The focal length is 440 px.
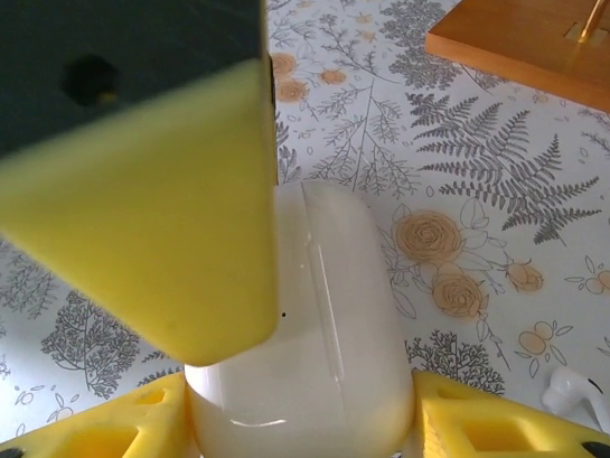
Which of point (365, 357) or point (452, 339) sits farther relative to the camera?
point (452, 339)

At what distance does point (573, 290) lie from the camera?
0.24m

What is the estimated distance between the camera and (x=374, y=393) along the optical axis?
0.257ft

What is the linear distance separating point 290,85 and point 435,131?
0.13m

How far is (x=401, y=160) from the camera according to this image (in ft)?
1.01

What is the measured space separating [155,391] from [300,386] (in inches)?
1.11

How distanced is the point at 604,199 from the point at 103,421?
0.30 m

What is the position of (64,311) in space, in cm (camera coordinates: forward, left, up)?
(25.6, 14.4, -5.0)

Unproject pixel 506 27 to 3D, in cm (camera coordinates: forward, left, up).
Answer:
(36.0, -16.5, 16.5)

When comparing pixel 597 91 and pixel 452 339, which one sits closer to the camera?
pixel 452 339

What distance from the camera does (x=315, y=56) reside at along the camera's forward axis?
39.1 centimetres

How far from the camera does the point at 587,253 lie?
0.824 feet

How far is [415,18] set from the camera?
0.41 metres

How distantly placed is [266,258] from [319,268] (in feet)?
0.07

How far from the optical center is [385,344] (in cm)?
8.3

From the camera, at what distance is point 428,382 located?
0.09 meters

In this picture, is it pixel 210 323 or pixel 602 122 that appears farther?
pixel 602 122

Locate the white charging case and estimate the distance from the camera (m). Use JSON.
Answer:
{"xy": [302, 300], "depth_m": 0.086}
